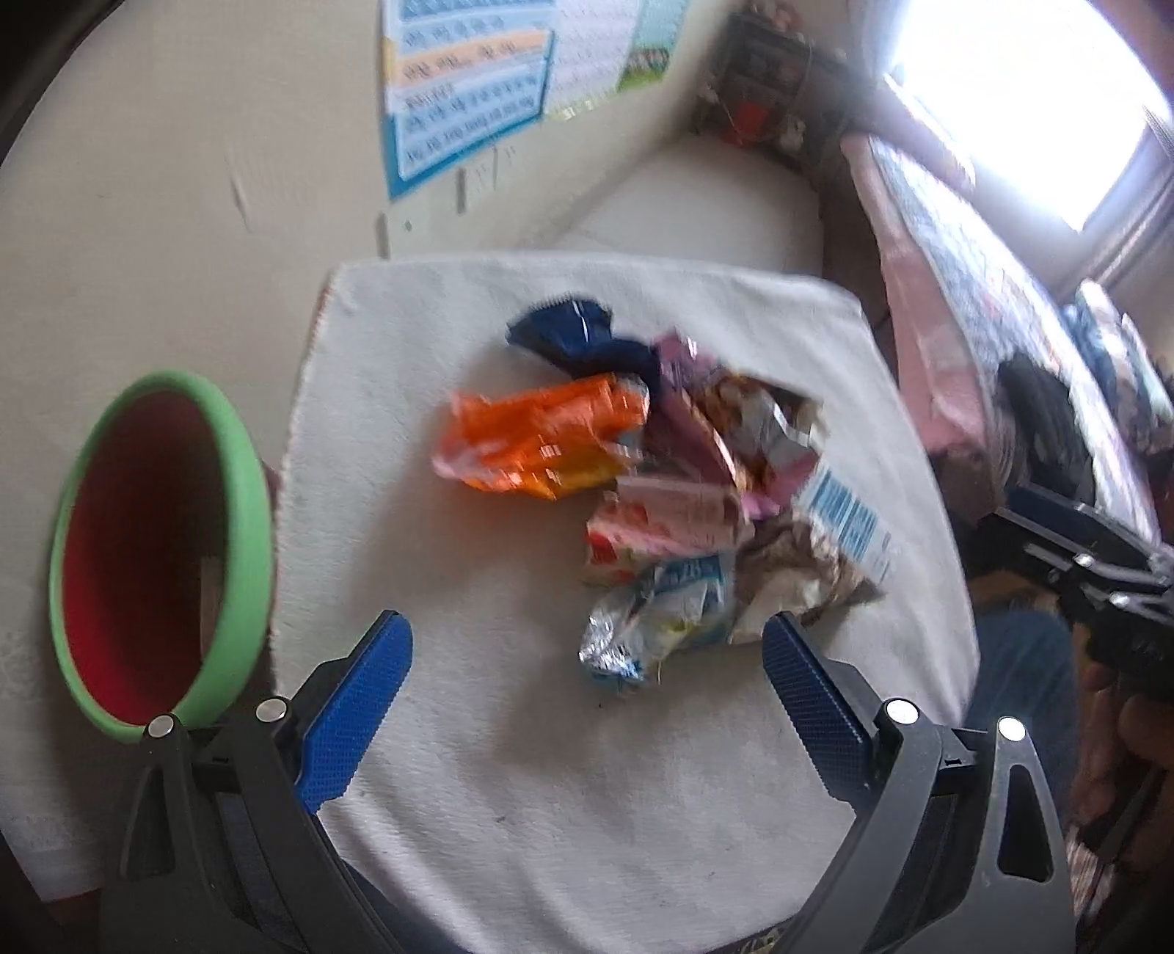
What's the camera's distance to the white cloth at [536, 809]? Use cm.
Around 19.4 cm.
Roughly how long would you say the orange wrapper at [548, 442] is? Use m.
Around 0.114 m.
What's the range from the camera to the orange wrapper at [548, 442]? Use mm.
Around 225 mm.
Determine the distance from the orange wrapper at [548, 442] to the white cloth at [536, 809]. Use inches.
Around 7.7 in.
